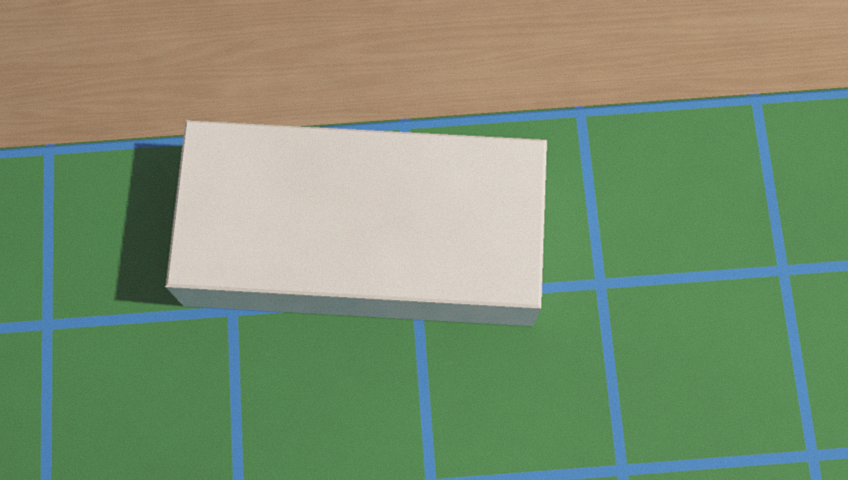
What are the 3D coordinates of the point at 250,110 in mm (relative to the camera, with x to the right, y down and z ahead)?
(-187, -139, 1286)

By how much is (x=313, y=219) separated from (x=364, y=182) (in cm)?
1.9

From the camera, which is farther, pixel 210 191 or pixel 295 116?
pixel 295 116

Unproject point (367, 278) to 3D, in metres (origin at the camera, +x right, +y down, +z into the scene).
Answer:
(-0.016, 0.011, 0.343)

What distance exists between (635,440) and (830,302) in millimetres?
75

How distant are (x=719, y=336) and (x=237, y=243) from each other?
0.149 metres

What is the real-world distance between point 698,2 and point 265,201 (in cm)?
105.9

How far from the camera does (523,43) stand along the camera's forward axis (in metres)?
1.305

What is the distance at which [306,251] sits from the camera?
0.345 meters

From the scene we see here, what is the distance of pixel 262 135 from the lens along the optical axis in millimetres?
354

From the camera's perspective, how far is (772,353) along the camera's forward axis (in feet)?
1.197

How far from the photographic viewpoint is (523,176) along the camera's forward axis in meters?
0.351

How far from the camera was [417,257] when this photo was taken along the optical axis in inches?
13.55

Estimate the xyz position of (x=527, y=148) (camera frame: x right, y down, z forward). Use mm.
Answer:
(31, -27, 353)

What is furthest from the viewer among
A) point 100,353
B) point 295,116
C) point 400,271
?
point 295,116

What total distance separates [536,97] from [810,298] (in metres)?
0.935

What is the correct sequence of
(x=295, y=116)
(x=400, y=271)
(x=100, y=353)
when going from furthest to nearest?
(x=295, y=116) > (x=100, y=353) > (x=400, y=271)

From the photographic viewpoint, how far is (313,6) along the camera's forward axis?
131.8 centimetres

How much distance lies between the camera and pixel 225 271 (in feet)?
1.127

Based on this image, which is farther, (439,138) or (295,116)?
(295,116)

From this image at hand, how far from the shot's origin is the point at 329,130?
1.164 feet

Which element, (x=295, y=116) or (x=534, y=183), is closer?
(x=534, y=183)

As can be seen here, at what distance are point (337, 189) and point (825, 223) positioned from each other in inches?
6.06
